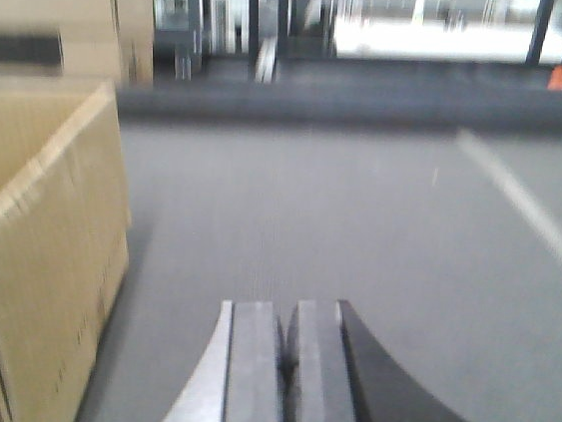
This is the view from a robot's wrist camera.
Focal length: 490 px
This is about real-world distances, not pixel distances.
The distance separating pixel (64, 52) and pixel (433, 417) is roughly 101 centimeters.
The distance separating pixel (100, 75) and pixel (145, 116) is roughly 11 centimeters.
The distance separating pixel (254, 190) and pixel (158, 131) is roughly 31 centimeters.
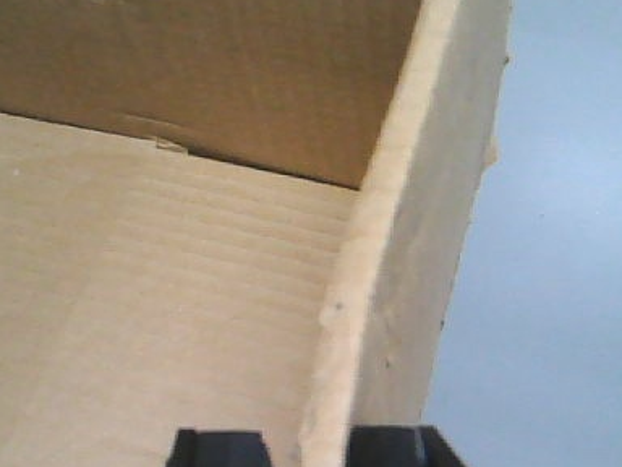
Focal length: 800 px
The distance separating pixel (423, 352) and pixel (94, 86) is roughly 20 centimeters.
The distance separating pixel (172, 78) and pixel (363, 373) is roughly 23 centimeters.
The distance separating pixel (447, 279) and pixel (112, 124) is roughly 18 centimeters.
